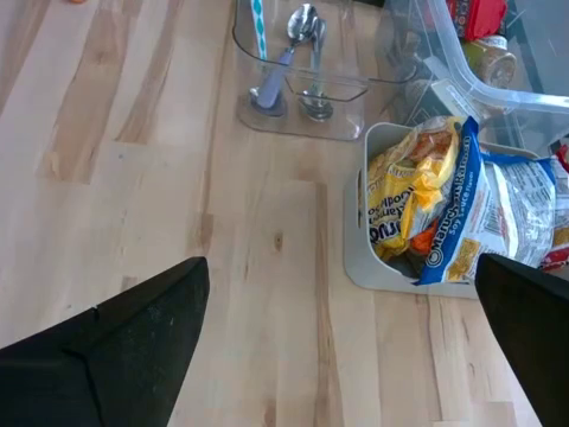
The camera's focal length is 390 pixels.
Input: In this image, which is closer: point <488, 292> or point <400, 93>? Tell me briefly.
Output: Measured from the camera, the closer of point <488, 292> and point <400, 93> is point <488, 292>.
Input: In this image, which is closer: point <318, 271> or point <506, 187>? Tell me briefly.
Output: Measured from the camera, the closer of point <318, 271> and point <506, 187> is point <506, 187>.
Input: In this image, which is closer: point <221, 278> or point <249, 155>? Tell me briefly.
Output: Measured from the camera, the closer of point <221, 278> and point <249, 155> is point <221, 278>.
